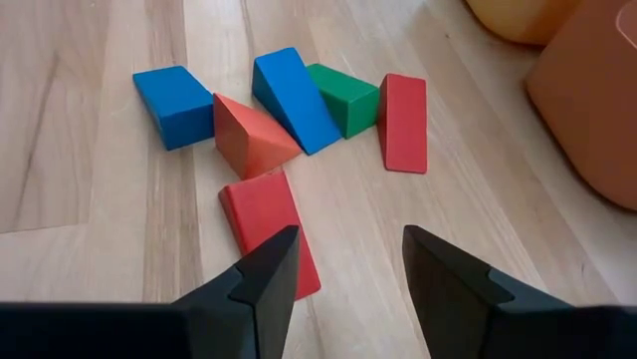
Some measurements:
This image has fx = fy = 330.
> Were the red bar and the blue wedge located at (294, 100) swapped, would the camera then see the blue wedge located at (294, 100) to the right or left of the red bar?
Right
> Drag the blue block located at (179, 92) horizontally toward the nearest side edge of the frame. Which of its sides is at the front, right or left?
Left
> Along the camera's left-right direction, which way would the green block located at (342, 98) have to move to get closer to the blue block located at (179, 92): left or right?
Left
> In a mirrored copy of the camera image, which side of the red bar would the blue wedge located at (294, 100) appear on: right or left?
Right
